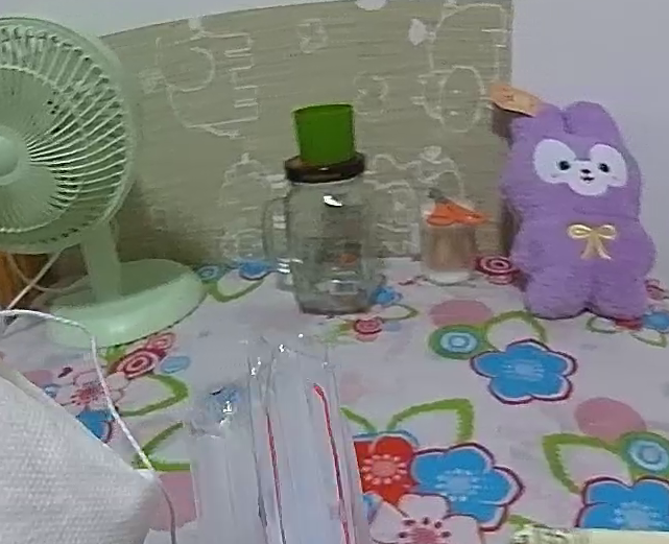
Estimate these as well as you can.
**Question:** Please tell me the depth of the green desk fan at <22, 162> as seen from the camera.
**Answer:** Approx. 46.7 centimetres.

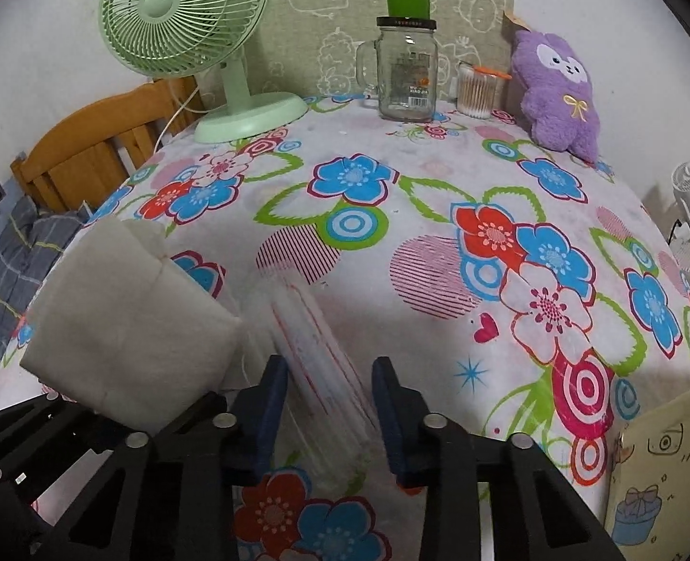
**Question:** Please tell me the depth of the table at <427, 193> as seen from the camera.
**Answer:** Approx. 21.9 centimetres.

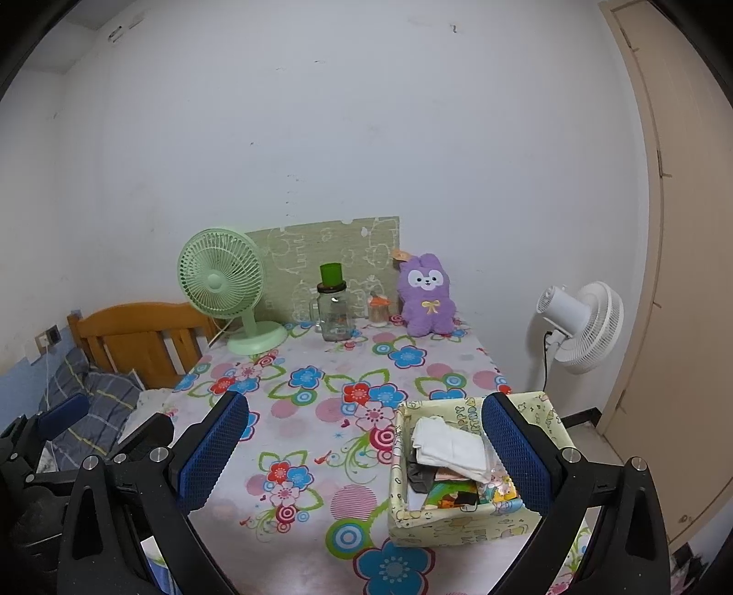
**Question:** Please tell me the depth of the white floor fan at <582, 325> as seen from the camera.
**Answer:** Approx. 61.7 centimetres.

